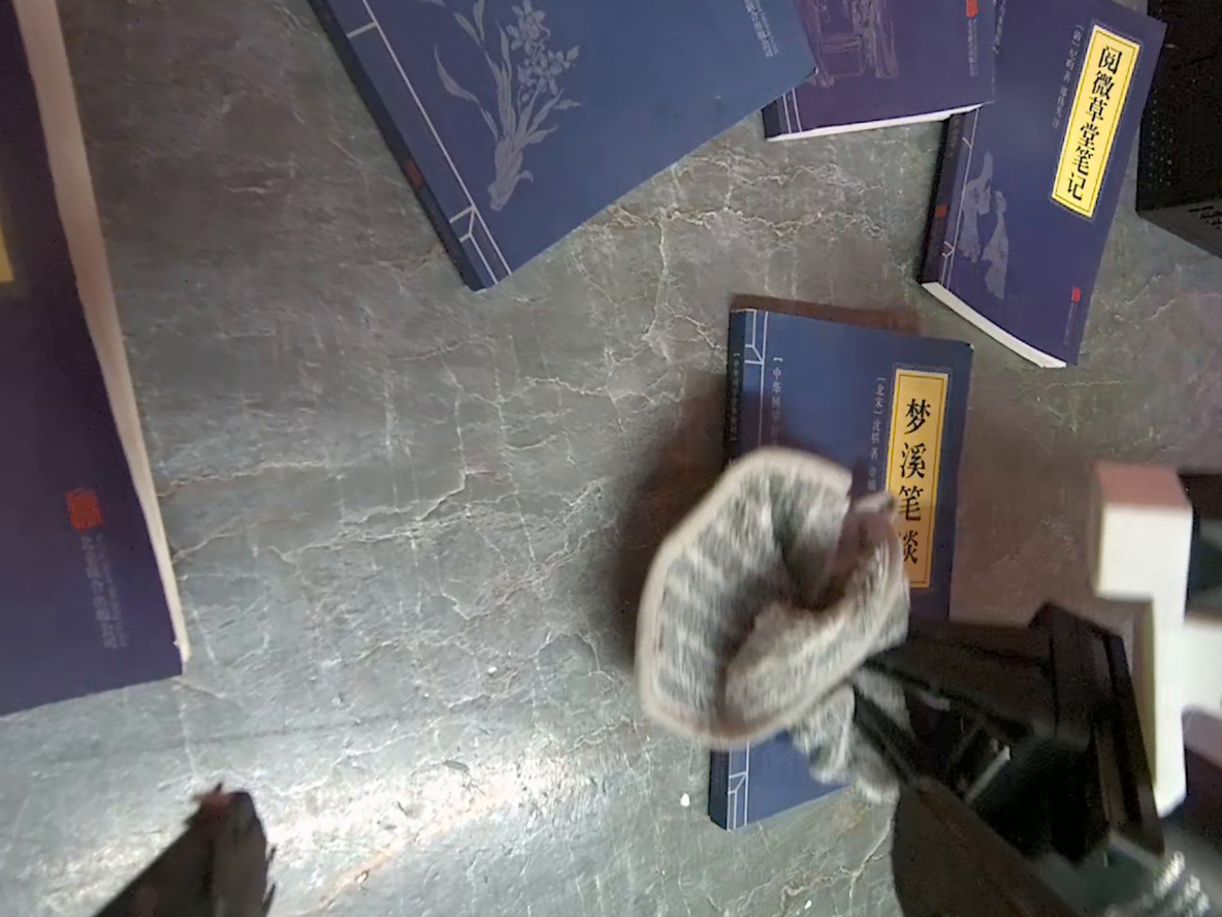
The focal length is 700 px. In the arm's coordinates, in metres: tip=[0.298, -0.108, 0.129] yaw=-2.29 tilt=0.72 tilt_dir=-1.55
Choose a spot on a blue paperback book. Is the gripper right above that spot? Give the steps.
Blue paperback book: at (830, 382)
Going straight down, the gripper lands at: (349, 617)
Error right in the image ≈ 0.192 m
Error up in the image ≈ 0.066 m
Image right, in the arm's axes = (cos(yaw), sin(yaw)) = (cos(-2.29), sin(-2.29)) = (-0.659, -0.752)
Image up, in the arm's axes = (-sin(yaw), cos(yaw)) = (0.752, -0.659)
Move = error right × image right + error up × image up = 0.192 × (-0.659, -0.752) + 0.066 × (0.752, -0.659) = (-0.077, -0.188) m
New position = tip + move = (0.298, -0.108) + (-0.077, -0.188) = (0.221, -0.296) m
Distance to move = √((-0.077)² + (-0.188)²) = 0.203 m
Lined up (within 0.02 m)? 0.203 ≥ 0.02, so no
